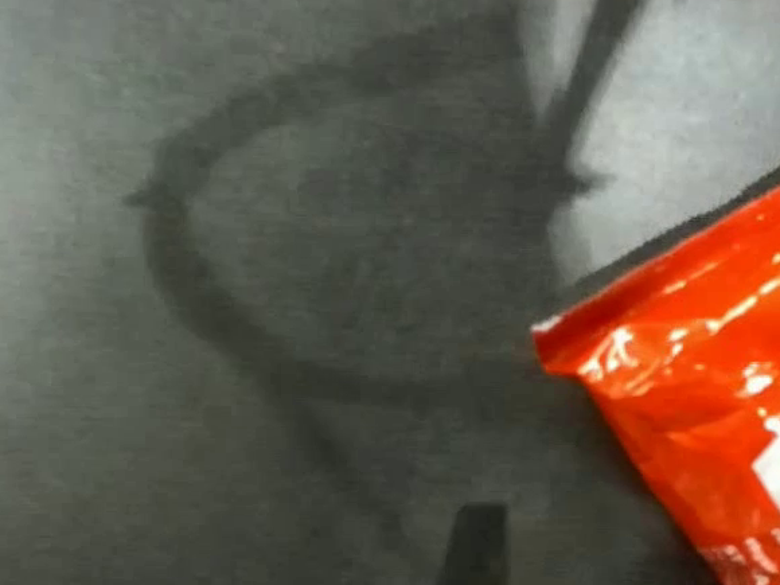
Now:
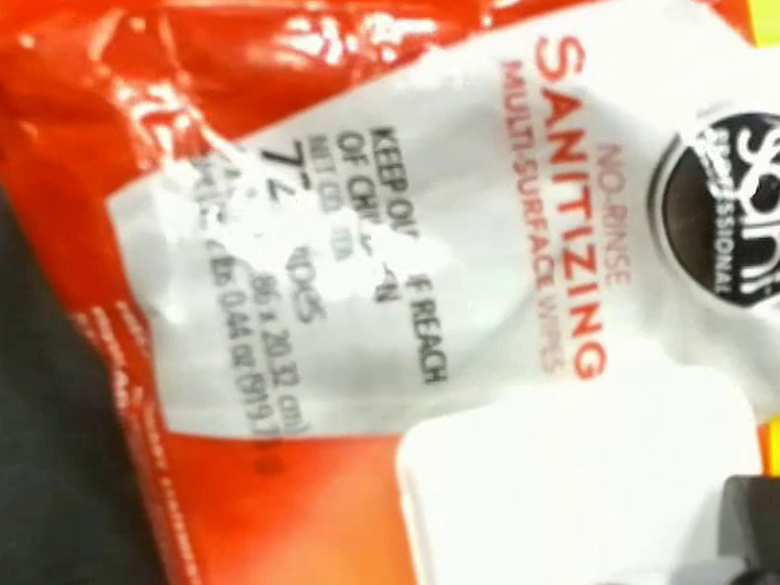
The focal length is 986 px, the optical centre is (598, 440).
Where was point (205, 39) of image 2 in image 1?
[777, 323]
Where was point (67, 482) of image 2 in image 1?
out of view
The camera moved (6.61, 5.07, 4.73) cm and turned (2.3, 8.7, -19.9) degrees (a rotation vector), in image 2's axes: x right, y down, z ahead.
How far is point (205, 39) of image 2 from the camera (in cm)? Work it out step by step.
In image 1: (777, 323)
Lens distortion: small
Without the rotation = (777, 323) rotated by (-2.3, -8.7, 19.9) degrees = (650, 405)
Shift in x = 650 − 205 = 445 px
Pixels from centre = 650 − 598 = 52 px
Depth = (focal length × move right − pixels from centre × move ahead) / shift = (986 × 6.61 − 52 × 4.73) / 445 = (6517.46 − 245.96) / 445 = 6271.5 / 445 = 14.1 cm
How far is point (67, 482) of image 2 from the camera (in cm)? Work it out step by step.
In image 1: out of view, so can't triangulate
Estimated depth ≈ 18.1 cm
